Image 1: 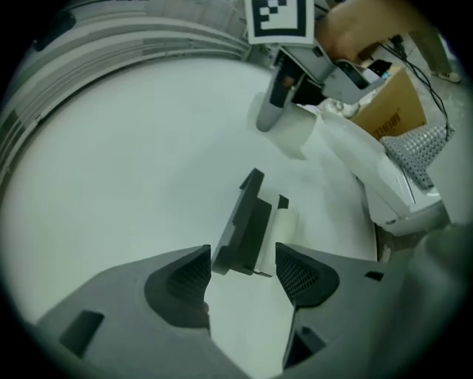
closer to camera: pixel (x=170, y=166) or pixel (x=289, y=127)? pixel (x=289, y=127)
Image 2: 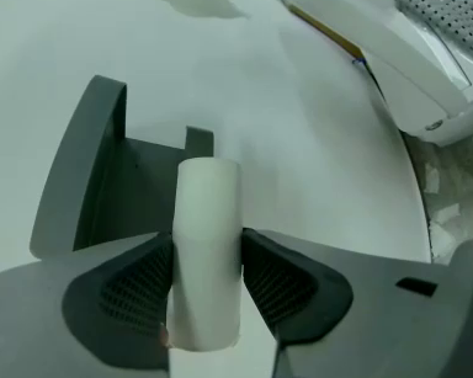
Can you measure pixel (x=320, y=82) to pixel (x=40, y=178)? around 45.1 cm
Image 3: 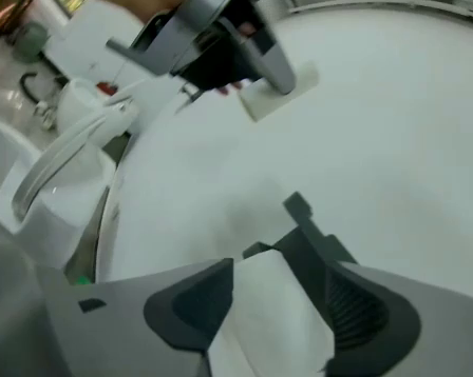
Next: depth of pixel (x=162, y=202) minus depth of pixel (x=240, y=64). around 35.1 cm
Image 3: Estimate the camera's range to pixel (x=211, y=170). around 43.5 cm
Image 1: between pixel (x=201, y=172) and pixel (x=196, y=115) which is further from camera pixel (x=196, y=115)
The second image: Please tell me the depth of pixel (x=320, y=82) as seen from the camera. around 31.7 cm
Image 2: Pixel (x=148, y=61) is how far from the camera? around 19.0 cm
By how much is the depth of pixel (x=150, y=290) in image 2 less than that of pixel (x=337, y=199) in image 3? 12.3 cm
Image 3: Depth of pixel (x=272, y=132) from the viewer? around 36.7 cm
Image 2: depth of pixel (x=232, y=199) around 10.2 cm
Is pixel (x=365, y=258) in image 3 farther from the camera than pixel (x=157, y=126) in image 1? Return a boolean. false
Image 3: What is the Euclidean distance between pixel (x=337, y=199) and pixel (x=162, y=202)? around 48.2 cm
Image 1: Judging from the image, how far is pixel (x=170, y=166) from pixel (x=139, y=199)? around 10.0 cm
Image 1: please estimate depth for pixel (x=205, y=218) around 21.7 cm
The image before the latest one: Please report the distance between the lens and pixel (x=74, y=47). around 13.6 cm
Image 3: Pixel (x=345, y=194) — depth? around 19.9 cm
